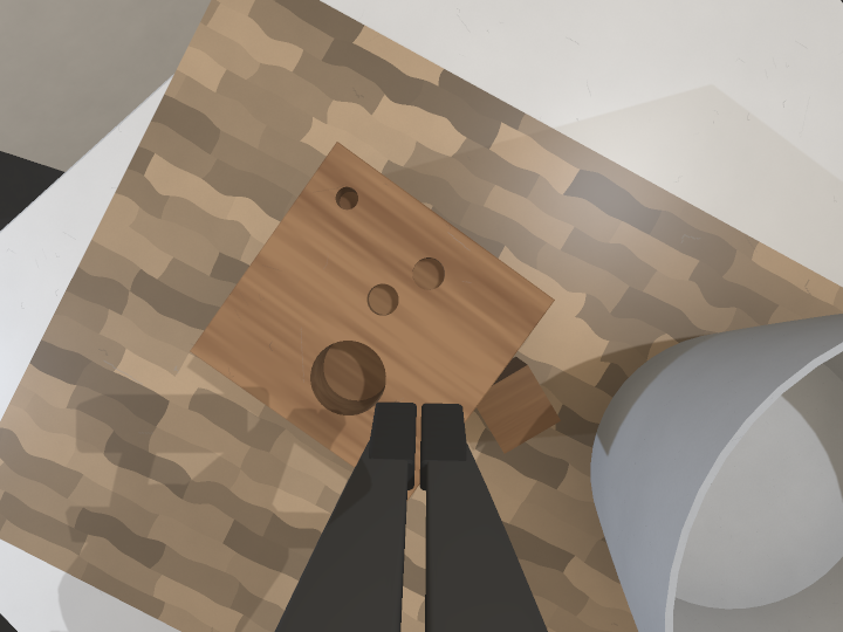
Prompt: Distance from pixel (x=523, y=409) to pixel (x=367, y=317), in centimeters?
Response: 10

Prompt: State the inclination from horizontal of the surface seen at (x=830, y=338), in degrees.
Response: 84

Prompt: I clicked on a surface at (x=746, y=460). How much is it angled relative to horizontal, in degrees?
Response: 0

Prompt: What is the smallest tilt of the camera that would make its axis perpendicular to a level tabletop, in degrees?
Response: 3

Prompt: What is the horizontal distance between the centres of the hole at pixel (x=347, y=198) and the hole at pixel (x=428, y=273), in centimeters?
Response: 4

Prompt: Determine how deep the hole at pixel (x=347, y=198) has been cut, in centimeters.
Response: 1

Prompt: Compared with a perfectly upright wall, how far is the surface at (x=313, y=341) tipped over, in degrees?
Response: 90

